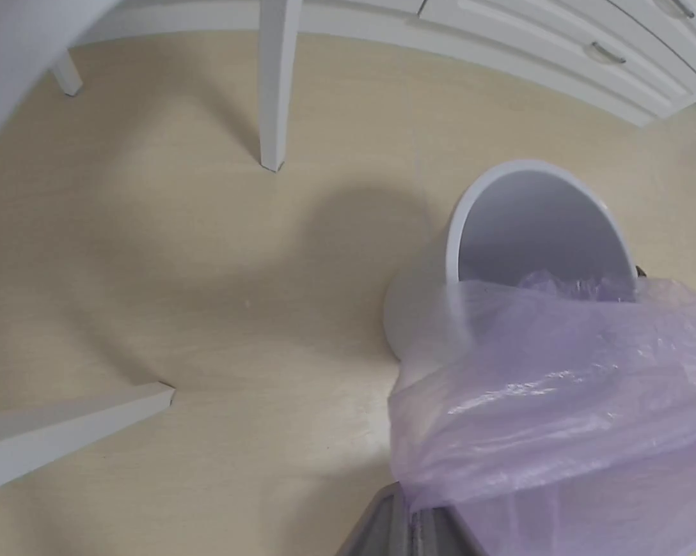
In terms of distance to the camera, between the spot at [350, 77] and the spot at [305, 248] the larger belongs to the spot at [350, 77].
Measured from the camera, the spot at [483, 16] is 47 centimetres away.
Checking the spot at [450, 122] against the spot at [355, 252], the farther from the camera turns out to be the spot at [450, 122].
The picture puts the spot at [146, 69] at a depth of 46 centimetres.
